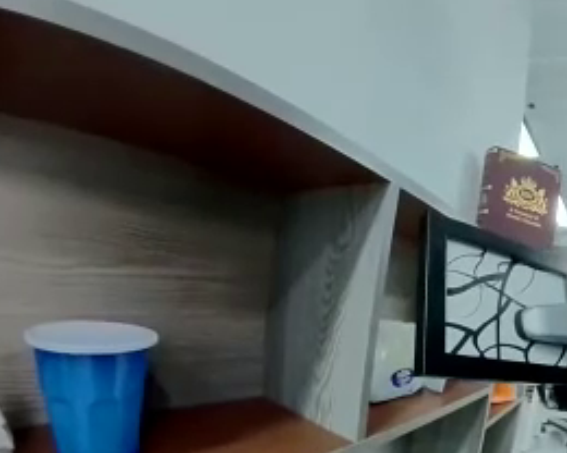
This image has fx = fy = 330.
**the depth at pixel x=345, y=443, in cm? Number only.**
21.9

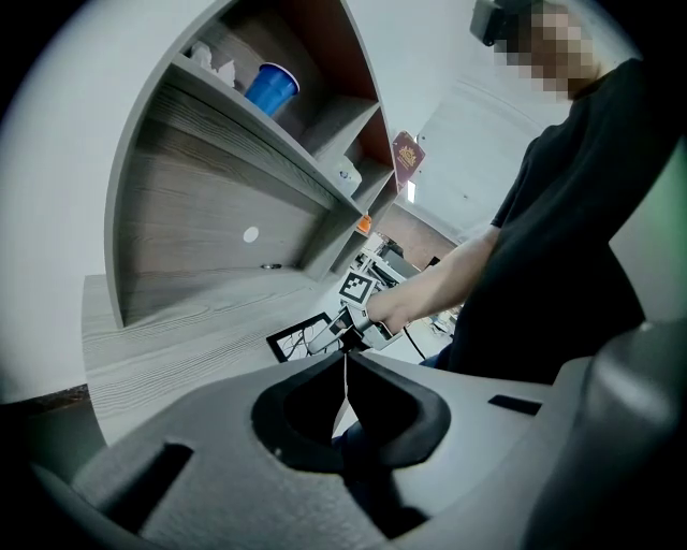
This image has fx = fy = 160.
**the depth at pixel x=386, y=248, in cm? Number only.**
315.5

